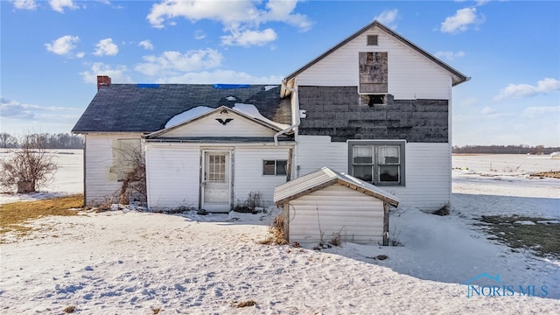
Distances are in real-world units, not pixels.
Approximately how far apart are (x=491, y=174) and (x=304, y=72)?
2508 centimetres

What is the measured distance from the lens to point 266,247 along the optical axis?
7945mm

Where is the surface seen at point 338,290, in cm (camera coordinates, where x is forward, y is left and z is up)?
(573, -95, -217)

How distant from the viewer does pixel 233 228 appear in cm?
1006

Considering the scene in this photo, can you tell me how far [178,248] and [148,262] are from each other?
3.65 feet

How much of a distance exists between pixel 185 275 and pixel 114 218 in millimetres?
6558

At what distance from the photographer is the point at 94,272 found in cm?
627

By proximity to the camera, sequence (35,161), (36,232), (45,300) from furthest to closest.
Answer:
(35,161) → (36,232) → (45,300)

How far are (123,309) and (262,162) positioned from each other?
8.44 meters

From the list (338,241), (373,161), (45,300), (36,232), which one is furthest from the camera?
(373,161)

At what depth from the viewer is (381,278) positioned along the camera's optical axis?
6246 mm

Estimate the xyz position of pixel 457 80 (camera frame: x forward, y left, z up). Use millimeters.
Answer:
(12781, -6481, 2833)

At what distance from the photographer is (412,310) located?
198 inches

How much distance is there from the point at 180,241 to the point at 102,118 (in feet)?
31.4

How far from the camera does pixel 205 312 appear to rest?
4.87m

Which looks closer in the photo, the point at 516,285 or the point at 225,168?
the point at 516,285

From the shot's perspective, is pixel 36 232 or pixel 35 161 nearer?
pixel 36 232

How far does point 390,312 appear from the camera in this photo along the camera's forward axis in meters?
4.95

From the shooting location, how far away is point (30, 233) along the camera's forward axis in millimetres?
9461

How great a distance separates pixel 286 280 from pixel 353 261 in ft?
5.66

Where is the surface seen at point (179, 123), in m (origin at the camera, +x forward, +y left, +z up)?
(12.90, 3.70, 1.24)

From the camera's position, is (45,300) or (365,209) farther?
(365,209)

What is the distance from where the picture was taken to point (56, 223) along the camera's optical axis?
10820 mm
